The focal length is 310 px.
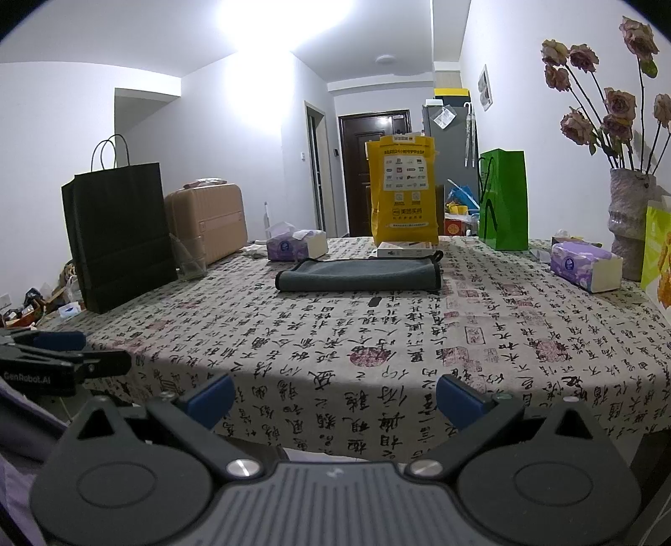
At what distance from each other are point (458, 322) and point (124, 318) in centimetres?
59.5

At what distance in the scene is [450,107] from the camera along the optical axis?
104.35 inches

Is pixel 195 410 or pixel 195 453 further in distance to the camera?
pixel 195 410

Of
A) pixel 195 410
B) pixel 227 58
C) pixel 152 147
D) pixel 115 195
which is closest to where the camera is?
pixel 195 410

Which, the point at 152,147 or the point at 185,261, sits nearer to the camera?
the point at 185,261

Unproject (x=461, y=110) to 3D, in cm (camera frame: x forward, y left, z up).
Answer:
(262.6, -130.4, 201.9)

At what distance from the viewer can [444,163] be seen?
291.2 cm

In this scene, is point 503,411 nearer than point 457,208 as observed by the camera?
Yes

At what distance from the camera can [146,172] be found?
2.011ft

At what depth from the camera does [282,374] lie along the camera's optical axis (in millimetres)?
311

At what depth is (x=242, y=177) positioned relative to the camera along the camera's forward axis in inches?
120.46

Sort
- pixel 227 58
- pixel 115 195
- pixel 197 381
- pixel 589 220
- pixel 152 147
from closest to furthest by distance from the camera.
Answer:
pixel 197 381
pixel 115 195
pixel 589 220
pixel 227 58
pixel 152 147

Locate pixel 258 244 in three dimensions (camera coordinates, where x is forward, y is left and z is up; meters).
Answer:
(1.048, 0.273, 0.204)

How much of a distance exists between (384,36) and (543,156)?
2735 mm

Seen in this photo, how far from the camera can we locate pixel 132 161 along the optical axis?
331.7 cm

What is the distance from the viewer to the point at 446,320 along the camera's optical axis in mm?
389

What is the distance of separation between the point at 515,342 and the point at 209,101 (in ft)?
12.618

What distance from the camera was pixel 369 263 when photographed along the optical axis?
64.1 centimetres

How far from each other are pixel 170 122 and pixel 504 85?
3647mm

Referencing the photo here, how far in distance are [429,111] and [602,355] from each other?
331.0cm

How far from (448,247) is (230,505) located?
2.741ft

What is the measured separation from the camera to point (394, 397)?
276 millimetres

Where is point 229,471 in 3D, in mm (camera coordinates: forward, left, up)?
(54, 22, -34)
